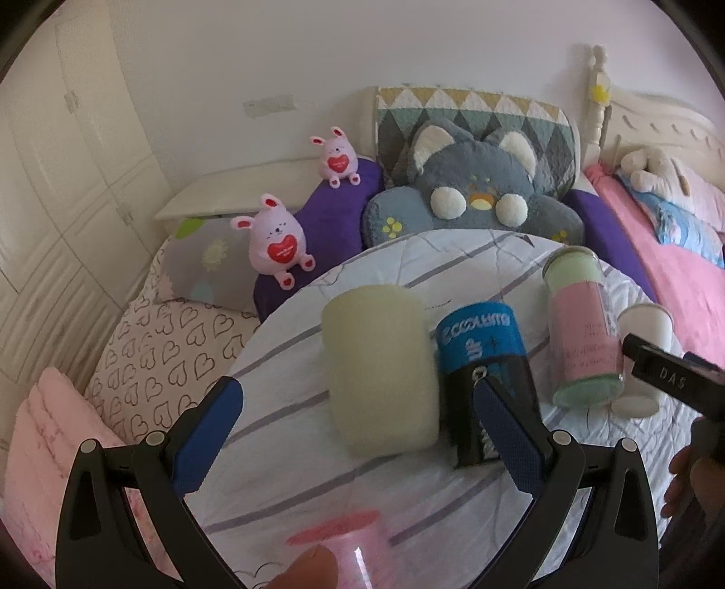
> Is it the point at (475,153) or the point at (438,359) that's farther from the camera?
point at (475,153)
> Tell me if the point at (527,344) is beyond 9 cm from the camera.
Yes
> Under 41 cm from the camera, the point at (575,407)?
Yes
> For my depth test, please say which of the point at (248,181) and the point at (406,81) is the farther object.
point at (248,181)
> In three-dimensional space, how far apart are the point at (248,181) and the point at (438,359)? In centimetres, please. Digits only.
125.6
> How far does the point at (475,153) sit from the point at (575,407)? In centimetres, please. Digits only.
68.1
